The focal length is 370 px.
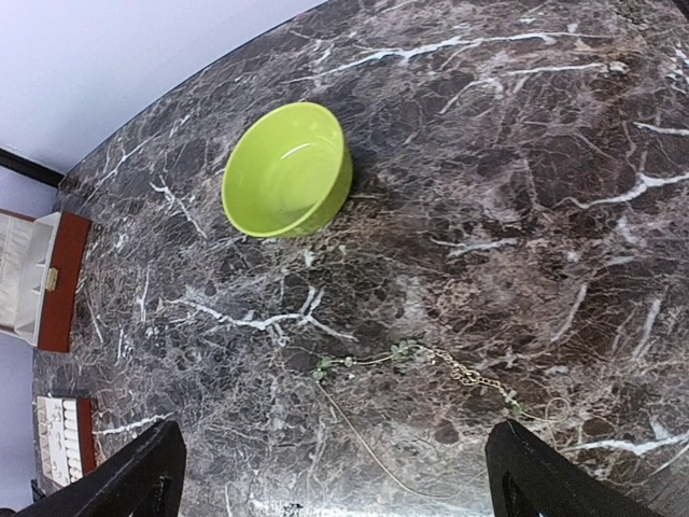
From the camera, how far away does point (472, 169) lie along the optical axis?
0.820 feet

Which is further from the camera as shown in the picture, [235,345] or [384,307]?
[235,345]

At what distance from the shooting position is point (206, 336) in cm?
33.4

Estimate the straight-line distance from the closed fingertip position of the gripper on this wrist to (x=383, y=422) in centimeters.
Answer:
15.9

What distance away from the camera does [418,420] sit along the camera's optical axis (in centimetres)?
22.6

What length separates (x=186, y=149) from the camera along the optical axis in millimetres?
429

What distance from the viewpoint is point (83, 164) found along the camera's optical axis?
2.073 ft

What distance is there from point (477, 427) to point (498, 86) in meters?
0.252

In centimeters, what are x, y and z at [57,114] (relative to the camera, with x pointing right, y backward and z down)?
(-53.3, -53.4, -27.8)

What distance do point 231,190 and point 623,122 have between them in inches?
12.37

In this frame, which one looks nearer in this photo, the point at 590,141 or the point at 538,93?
the point at 590,141

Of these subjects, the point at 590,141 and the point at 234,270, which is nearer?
the point at 590,141

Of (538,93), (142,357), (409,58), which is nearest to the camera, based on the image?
(538,93)

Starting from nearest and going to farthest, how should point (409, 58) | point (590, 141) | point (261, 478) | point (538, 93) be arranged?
point (590, 141)
point (538, 93)
point (261, 478)
point (409, 58)

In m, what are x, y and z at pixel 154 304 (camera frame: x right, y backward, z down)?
(-0.206, -0.387, 0.051)

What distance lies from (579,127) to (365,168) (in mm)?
173

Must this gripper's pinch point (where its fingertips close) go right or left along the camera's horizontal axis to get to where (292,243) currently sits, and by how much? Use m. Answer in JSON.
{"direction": "left", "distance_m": 0.036}

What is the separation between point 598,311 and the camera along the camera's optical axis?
187mm

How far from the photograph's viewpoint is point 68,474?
39.2 cm

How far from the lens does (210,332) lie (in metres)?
0.333

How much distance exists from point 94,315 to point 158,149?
10.22 inches

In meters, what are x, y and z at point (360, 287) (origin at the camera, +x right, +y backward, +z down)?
(0.019, -0.271, 0.020)

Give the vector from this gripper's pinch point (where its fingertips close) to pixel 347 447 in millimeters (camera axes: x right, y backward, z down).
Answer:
(9, -150, 84)

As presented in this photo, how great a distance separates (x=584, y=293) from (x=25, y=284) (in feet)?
2.742

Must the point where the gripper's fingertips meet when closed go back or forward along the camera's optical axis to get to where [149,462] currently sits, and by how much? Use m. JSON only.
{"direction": "back", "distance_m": 0.018}

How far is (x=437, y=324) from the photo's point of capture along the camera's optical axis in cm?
23.6

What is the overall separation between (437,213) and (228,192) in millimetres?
167
